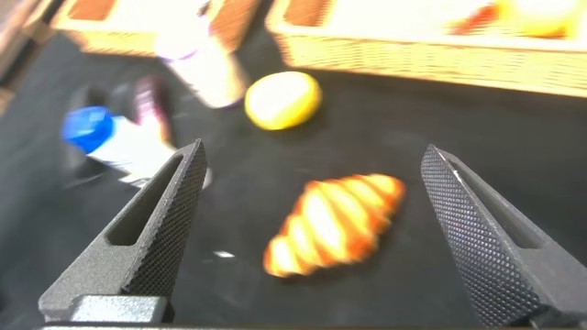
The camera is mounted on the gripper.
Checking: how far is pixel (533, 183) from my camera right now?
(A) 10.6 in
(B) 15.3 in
(A) 10.6 in
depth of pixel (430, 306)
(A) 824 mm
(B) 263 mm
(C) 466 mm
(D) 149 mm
(B) 263 mm
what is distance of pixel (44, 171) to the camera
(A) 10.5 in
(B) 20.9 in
(B) 20.9 in
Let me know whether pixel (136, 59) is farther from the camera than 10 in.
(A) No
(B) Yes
(B) Yes
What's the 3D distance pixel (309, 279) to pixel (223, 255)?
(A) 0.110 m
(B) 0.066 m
(A) 0.110 m
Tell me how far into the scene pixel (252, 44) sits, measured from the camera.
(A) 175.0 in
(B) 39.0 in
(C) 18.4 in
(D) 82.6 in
(C) 18.4 in
